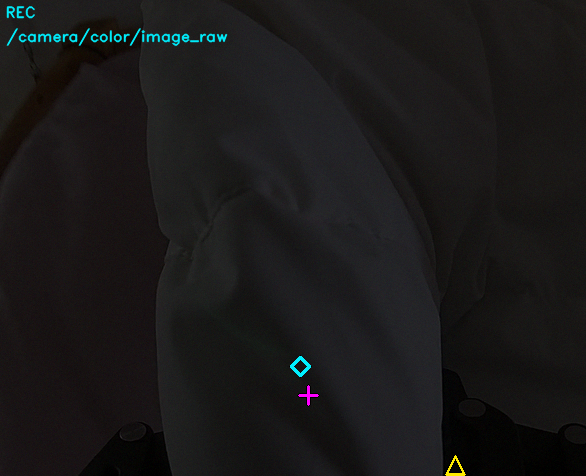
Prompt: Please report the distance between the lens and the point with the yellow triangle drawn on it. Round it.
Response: around 6 cm

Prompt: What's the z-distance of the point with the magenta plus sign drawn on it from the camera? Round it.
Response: around 6 cm

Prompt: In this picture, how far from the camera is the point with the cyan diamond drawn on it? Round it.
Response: around 7 cm

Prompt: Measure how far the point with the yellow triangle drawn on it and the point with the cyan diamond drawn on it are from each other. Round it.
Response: around 4 cm

